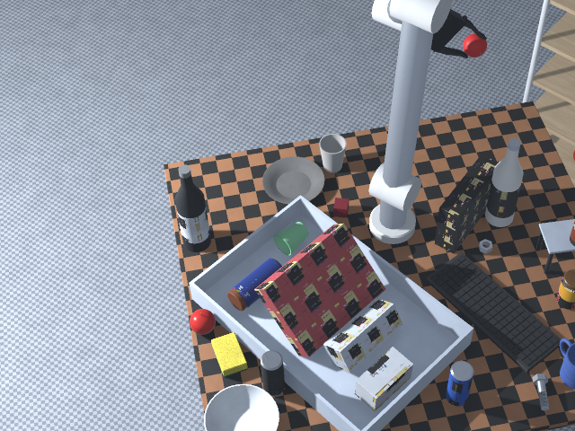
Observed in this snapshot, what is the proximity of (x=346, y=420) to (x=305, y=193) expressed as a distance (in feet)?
2.432

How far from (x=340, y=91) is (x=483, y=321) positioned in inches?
74.13

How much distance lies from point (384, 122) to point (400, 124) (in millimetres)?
1711

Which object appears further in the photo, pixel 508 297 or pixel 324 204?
pixel 324 204

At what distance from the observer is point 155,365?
11.451 ft

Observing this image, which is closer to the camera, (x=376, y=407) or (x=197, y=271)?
(x=376, y=407)

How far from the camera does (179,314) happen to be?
142.18 inches

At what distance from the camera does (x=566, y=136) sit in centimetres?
356.8

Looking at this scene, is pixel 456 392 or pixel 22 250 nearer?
pixel 456 392

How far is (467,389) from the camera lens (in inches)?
93.77

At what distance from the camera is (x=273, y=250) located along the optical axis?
2.741 meters

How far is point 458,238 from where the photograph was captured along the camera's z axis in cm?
268.3

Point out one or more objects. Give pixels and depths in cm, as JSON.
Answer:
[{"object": "mug", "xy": [568, 364], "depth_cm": 241.0}, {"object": "cup", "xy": [332, 152], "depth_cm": 291.4}]

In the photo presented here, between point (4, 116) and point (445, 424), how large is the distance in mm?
2557

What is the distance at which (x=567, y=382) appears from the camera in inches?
96.74

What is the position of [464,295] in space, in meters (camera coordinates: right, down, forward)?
(0.452, 0.206, 2.615)

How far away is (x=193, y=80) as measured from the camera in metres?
4.328

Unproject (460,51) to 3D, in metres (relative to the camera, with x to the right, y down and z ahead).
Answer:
(0.457, -0.433, 2.700)
